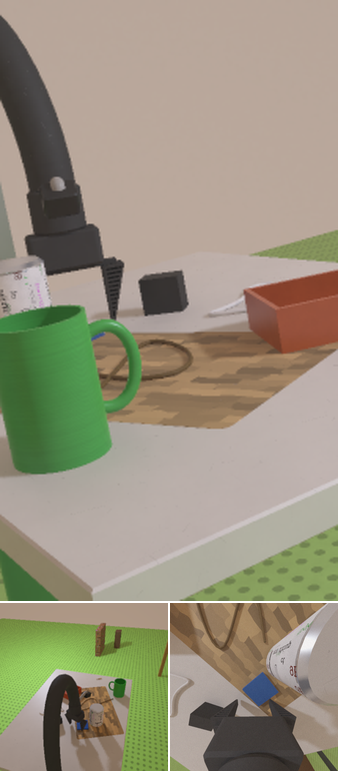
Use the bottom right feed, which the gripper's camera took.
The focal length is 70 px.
How far would I have to move to get from the surface at 229,669 to the can seen at 310,657 in a straight line, in cm?
14

Is the can seen at 310,657 nearer the camera than the block seen at 203,716, or is it the reverse?
can

So how far away from us is the surface at 209,694 in this picture, in cm?
16

Along the viewing direction, how far away is the surface at 271,612, in cm?
12

Is the tile seen at 260,689 less than 29 centimeters away from where the picture was taken?
Yes

Give the 3D distance separating the block seen at 203,716 and the tile seen at 260,689. Report lengths in cm.
13

